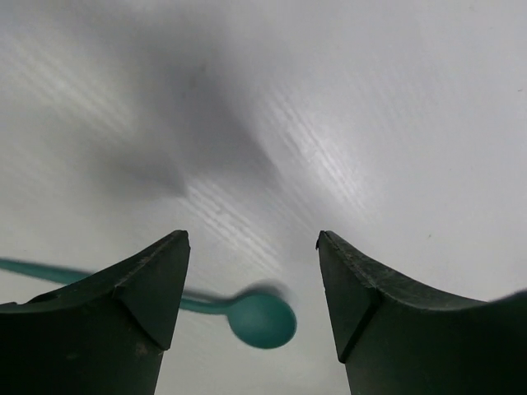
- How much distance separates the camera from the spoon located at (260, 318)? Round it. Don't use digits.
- Twenty-one centimetres
